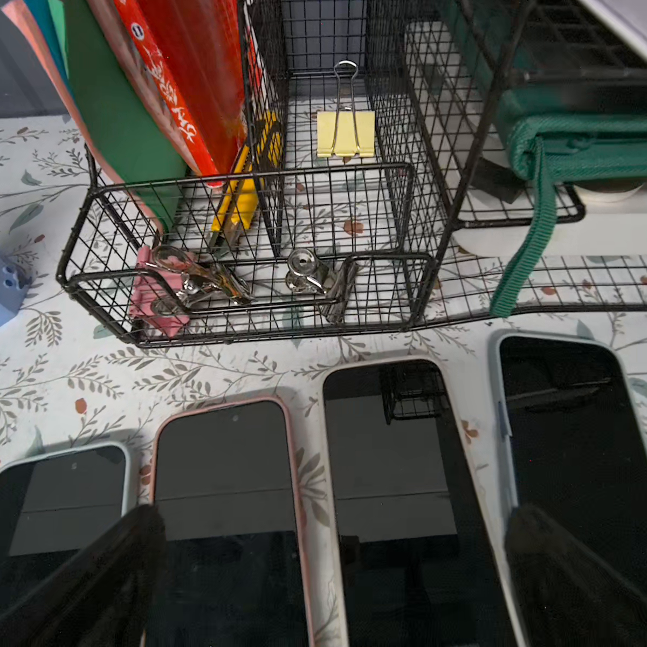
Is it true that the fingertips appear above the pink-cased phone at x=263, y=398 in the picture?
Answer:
No
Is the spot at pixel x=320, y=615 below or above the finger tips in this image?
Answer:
Below
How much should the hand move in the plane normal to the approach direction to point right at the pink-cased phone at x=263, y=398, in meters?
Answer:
Left: 0.047 metres, down: 0.044 metres
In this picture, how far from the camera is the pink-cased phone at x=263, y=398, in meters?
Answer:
0.209 metres
